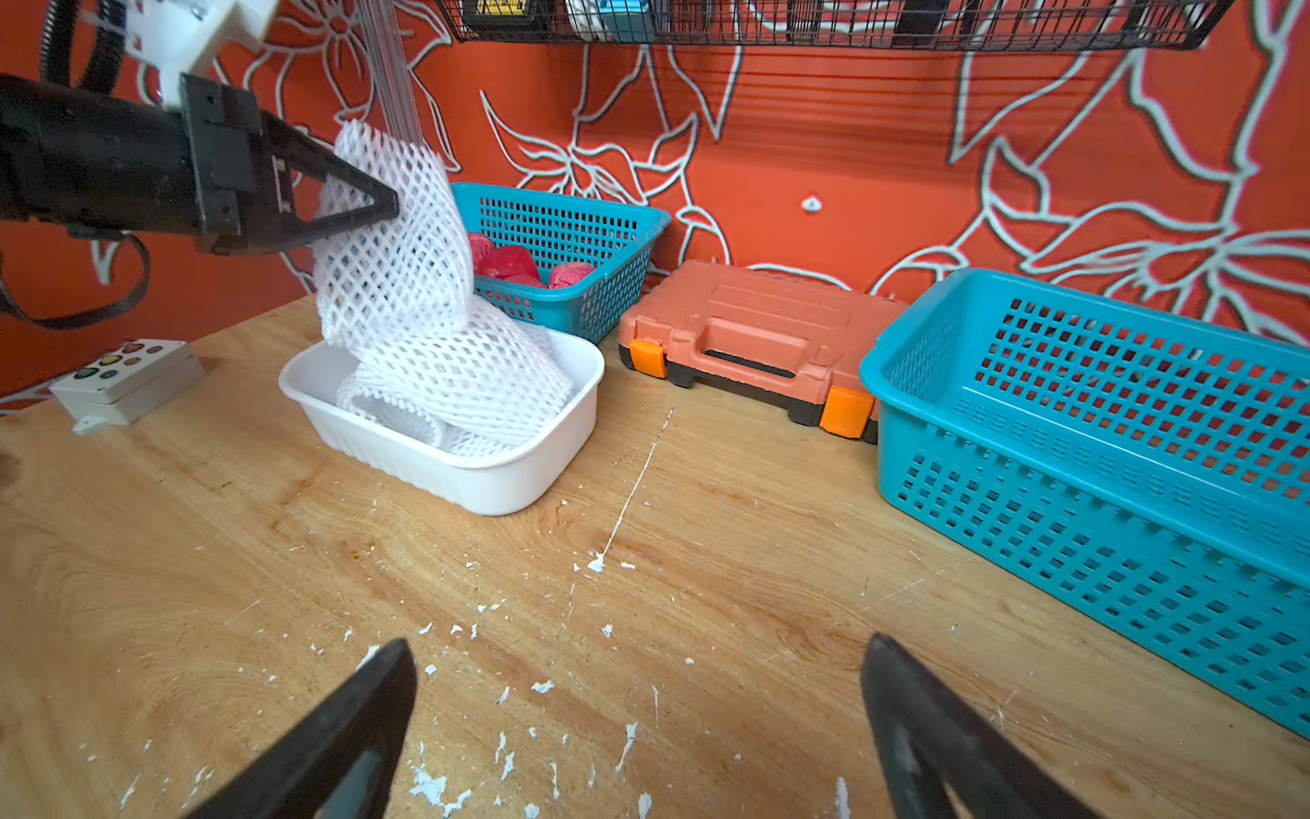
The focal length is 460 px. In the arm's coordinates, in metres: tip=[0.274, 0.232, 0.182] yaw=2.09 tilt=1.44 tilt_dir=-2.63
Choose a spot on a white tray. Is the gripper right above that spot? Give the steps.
White tray: at (493, 484)
Where the gripper would land: below the picture
Offset right in the picture ≈ -0.100 m
Offset up in the picture ≈ 0.176 m
Picture right, in the arm's axes = (cos(yaw), sin(yaw)) = (cos(2.09), sin(2.09)) = (-0.496, 0.868)
Picture up, in the arm's axes = (-sin(yaw), cos(yaw)) = (-0.868, -0.496)
Move = offset right · picture right + offset up · picture up = -0.100 · (-0.496, 0.868) + 0.176 · (-0.868, -0.496) = (-0.103, -0.174) m
Target = tip + move = (0.274, 0.232) + (-0.103, -0.174) = (0.171, 0.058) m
Length of the move = √((-0.103)² + (-0.174)²) = 0.202 m
Lined up (within 0.02 m)? 0.202 ≥ 0.02, so no
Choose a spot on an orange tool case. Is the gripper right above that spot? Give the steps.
Orange tool case: at (771, 336)
Where the gripper would land: below the picture
Offset right in the picture ≈ 0.123 m
Offset up in the picture ≈ 0.342 m
Picture right, in the arm's axes = (cos(yaw), sin(yaw)) = (cos(2.09), sin(2.09)) = (-0.496, 0.868)
Picture up, in the arm's axes = (-sin(yaw), cos(yaw)) = (-0.868, -0.496)
Move = offset right · picture right + offset up · picture up = 0.123 · (-0.496, 0.868) + 0.342 · (-0.868, -0.496) = (-0.358, -0.063) m
Target = tip + move = (0.274, 0.232) + (-0.358, -0.063) = (-0.084, 0.169) m
Length of the move = √((-0.358)² + (-0.063)²) = 0.364 m
Lined up (within 0.02 m)? 0.364 ≥ 0.02, so no
